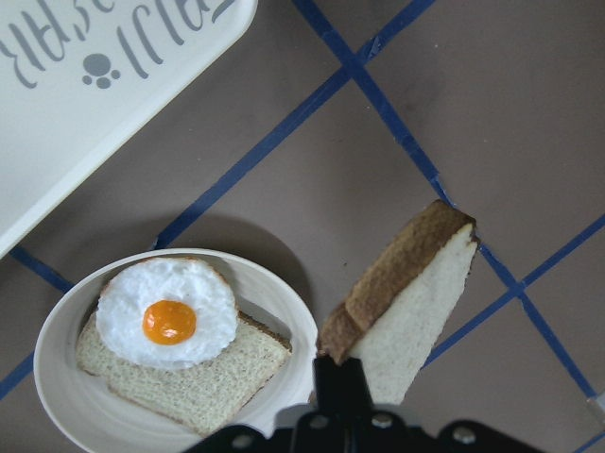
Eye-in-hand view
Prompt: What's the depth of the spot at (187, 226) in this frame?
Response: 302 mm

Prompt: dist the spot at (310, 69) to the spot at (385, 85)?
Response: 51 mm

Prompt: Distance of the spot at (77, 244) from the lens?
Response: 292 mm

